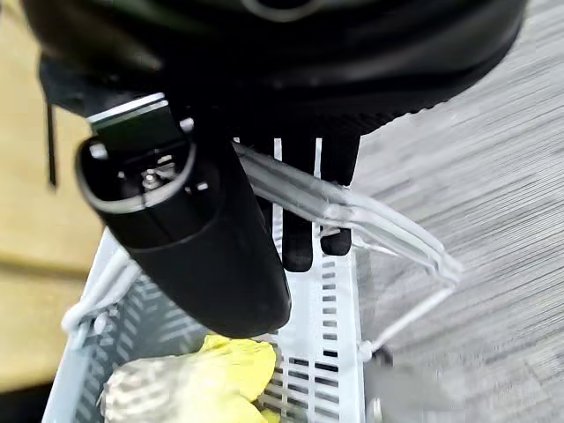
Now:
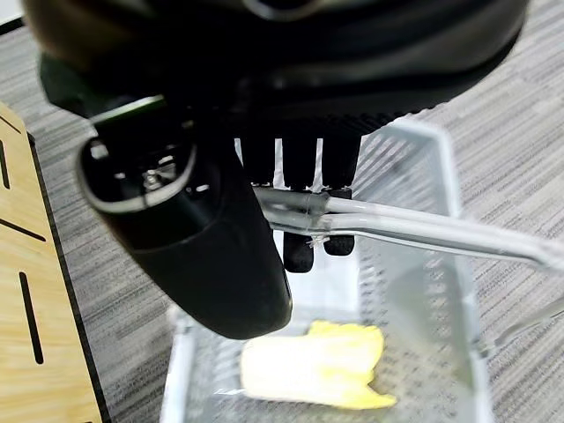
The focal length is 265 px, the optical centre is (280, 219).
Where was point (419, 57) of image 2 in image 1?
on the gripper
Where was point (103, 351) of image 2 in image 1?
hidden
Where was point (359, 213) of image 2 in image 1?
moved
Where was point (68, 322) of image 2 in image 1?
hidden
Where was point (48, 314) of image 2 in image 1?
hidden
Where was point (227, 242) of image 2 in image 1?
on the gripper
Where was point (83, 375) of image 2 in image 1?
hidden
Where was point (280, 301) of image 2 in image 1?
on the gripper
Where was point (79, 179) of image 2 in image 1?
on the gripper
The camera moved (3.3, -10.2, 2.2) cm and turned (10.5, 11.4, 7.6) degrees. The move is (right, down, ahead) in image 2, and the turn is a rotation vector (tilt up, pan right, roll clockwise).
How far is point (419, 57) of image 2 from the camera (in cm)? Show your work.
Same point in image 1: it moves with the camera, so can't triangulate
Estimated depth ≈ 4.5 cm
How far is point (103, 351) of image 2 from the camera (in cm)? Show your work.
Same point in image 1: hidden, so can't triangulate
Estimated depth ≈ 60.2 cm
